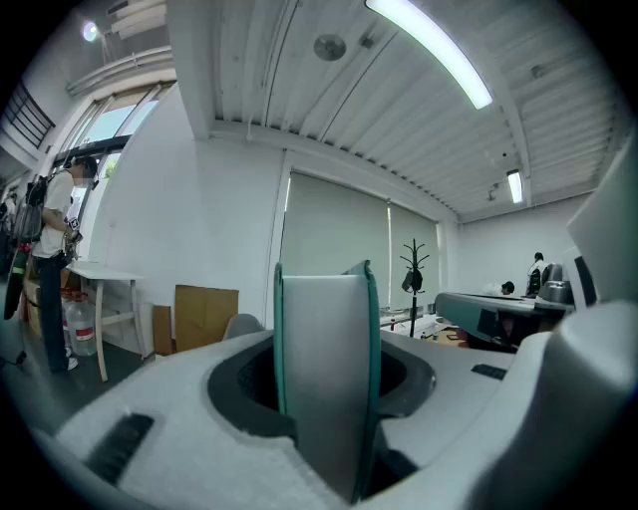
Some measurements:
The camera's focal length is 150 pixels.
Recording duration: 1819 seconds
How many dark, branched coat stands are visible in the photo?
There is one dark, branched coat stand visible.

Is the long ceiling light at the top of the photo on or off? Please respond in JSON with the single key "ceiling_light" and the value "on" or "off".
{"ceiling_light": "on"}

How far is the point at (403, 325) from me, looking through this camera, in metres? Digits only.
2.27

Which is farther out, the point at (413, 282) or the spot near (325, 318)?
point at (413, 282)

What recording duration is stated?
The stated recording duration is 1819 seconds.

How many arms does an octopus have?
An octopus has eight arms.

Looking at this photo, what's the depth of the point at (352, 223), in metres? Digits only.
2.15

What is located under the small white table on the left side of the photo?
Large clear plastic bottles

